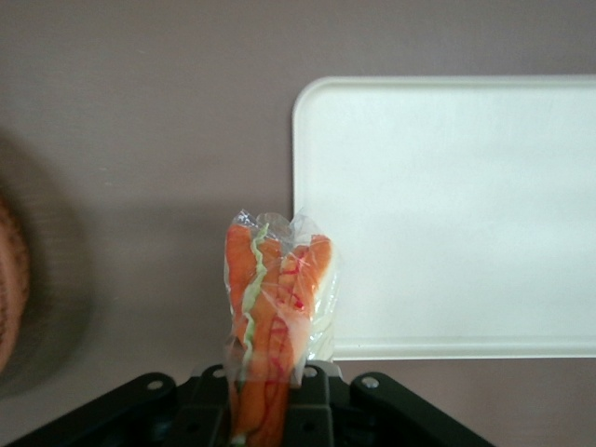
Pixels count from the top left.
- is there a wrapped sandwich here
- Yes
